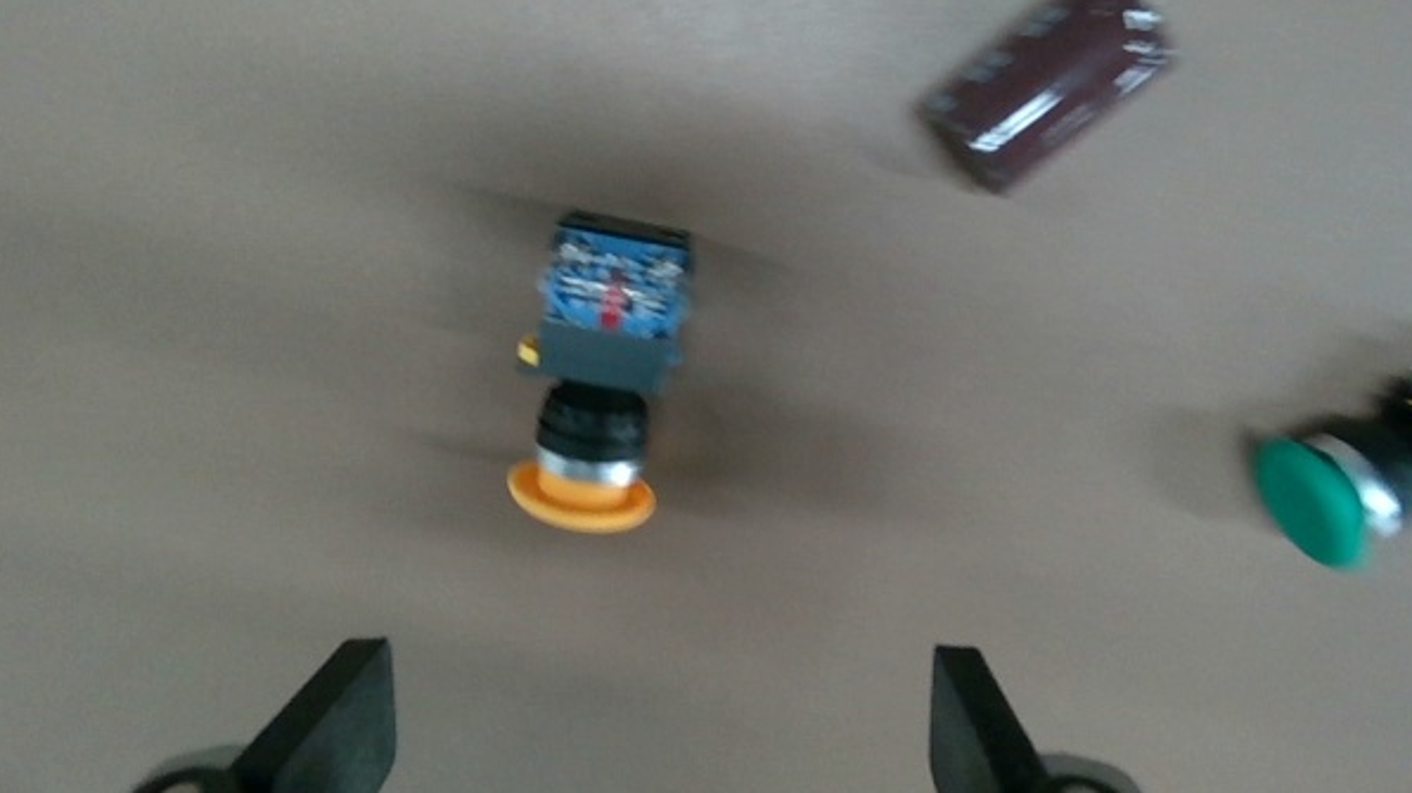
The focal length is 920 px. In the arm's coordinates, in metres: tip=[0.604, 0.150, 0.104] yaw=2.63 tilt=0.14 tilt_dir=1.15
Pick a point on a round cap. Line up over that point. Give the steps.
Round cap: pixel (581, 495)
Spot straight below the gripper: (684, 449)
Gap right in the picture: about -0.025 m
Gap up in the picture: about 0.000 m
Picture right, in the arm's axes = (cos(yaw), sin(yaw)) = (cos(2.63), sin(2.63)) = (-0.872, 0.490)
Picture up, in the arm's axes = (-sin(yaw), cos(yaw)) = (-0.490, -0.872)
Move = gap right * picture right + gap up * picture up = -0.025 * (-0.872, 0.490) + 0.000 * (-0.490, -0.872) = (0.022, -0.012) m
Goal = tip + move = (0.604, 0.150) + (0.022, -0.012) = (0.626, 0.138) m
Length of the move = sqrt(0.022^2 + (-0.012)^2) = 0.025 m
Lined up before the move (within 0.02 m)? 0.025 >= 0.02, so no
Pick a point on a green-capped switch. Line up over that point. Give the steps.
Green-capped switch: pixel (1353, 484)
Spot straight below the gripper: (684, 449)
Gap right in the picture: about 0.180 m
Gap up in the picture: about -0.004 m
Picture right, in the arm's axes = (cos(yaw), sin(yaw)) = (cos(2.63), sin(2.63)) = (-0.872, 0.490)
Picture up, in the arm's axes = (-sin(yaw), cos(yaw)) = (-0.490, -0.872)
Move = gap right * picture right + gap up * picture up = 0.180 * (-0.872, 0.490) + (-0.004) * (-0.490, -0.872) = (-0.155, 0.092) m
Goal = tip + move = (0.604, 0.150) + (-0.155, 0.092) = (0.449, 0.242) m
Length of the move = sqrt((-0.155)^2 + 0.092^2) = 0.180 m
Lined up before the move (within 0.02 m)? 0.180 >= 0.02, so no
